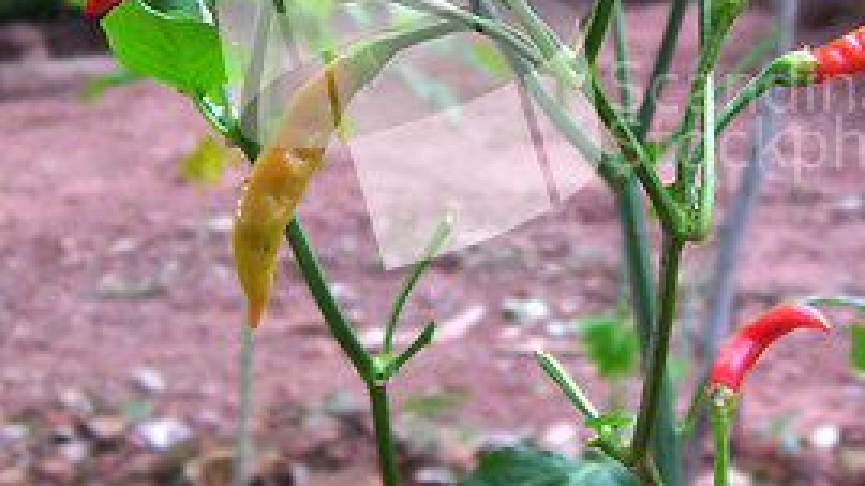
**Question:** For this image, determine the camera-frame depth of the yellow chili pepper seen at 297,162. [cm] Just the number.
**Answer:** 23.1

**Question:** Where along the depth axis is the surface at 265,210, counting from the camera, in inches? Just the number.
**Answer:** 9.2

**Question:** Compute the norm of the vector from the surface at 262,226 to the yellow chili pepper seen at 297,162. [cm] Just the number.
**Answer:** 1.2

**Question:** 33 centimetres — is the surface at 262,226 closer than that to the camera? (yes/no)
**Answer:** yes

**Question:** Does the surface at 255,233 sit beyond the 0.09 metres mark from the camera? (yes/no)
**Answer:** yes

